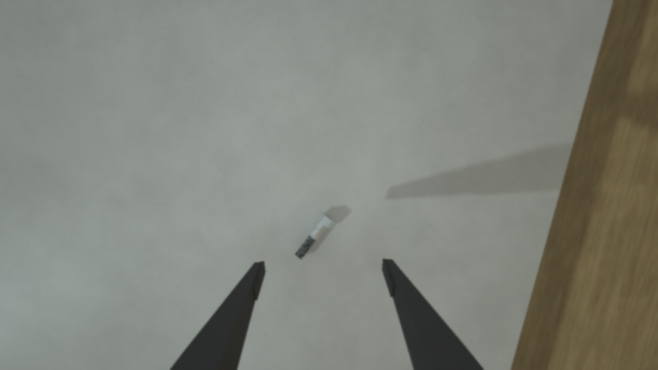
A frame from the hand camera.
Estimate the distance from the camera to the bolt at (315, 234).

~7.8 in

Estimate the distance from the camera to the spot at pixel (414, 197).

~8.4 in

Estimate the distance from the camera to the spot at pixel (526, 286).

~8.9 in

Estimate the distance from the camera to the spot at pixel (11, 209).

~7.5 in

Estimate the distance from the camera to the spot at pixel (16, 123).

~7.4 in

